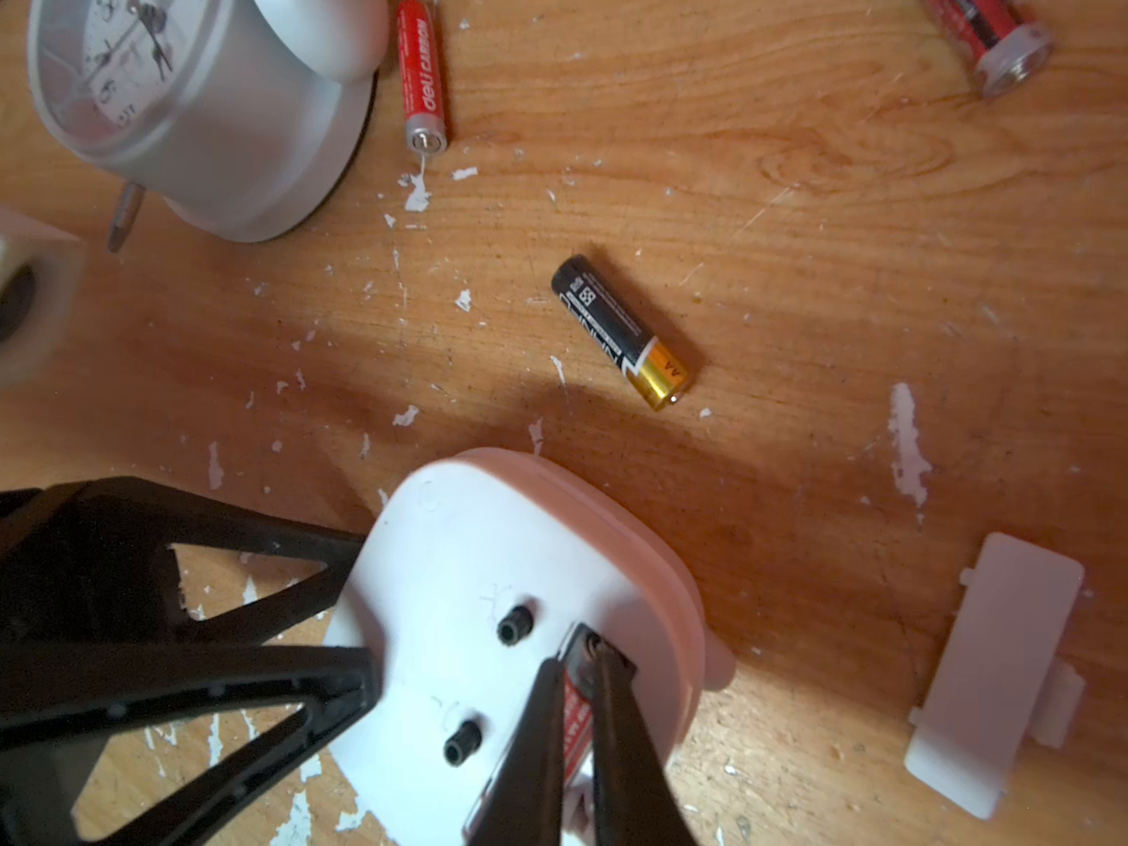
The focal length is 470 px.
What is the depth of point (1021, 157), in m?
0.114
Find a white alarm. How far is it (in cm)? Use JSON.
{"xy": [476, 558], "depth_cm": 11.1}
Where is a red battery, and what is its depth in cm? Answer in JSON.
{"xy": [575, 721], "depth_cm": 8.8}
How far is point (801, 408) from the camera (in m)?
0.127
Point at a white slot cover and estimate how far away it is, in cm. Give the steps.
Position in the image: (996, 681)
Opposite edges: (960, 807), (1051, 551)
Size in pixels = √((1051 − 960)² + (807 − 551)²) = 272 px
Real size ≈ 5.8 cm
Distance = focal length × real size ÷ size in pixels = 470 × 5.8 ÷ 272 = 10.0 cm
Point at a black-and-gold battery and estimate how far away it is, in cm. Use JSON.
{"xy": [619, 330], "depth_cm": 13.2}
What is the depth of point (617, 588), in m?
0.098
